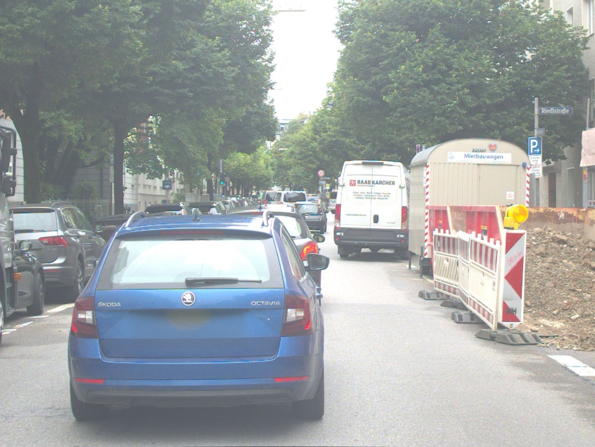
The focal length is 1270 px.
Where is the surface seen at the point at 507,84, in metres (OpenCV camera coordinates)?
(6.49, -4.26, 39.50)

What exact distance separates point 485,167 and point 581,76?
18.2 meters

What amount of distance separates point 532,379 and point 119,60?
1769 centimetres

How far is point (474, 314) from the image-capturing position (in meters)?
16.6

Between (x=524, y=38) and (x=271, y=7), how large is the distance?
8.19 meters

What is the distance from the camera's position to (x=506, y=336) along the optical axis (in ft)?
47.0

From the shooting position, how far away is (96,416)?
852cm

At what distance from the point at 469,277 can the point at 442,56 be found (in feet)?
66.9

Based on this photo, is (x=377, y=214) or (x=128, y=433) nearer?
(x=128, y=433)

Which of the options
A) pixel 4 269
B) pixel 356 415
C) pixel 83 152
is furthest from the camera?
pixel 83 152

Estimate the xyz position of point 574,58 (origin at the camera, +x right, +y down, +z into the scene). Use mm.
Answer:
(8522, -5036, 39353)

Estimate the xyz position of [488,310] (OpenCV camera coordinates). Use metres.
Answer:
(2.22, 1.00, 14.86)

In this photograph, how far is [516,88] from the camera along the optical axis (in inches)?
1527

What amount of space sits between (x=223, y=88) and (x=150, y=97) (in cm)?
206

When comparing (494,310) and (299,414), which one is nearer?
(299,414)

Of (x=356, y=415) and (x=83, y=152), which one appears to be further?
(x=83, y=152)

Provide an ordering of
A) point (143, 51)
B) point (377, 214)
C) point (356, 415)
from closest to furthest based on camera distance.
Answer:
point (356, 415) → point (143, 51) → point (377, 214)

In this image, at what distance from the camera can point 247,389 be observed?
7.75 m

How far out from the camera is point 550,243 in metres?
17.5

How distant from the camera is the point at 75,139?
186 ft

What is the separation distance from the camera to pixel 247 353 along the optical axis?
7.83 metres

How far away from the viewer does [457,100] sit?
125 ft

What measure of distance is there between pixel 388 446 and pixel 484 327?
8.15 m
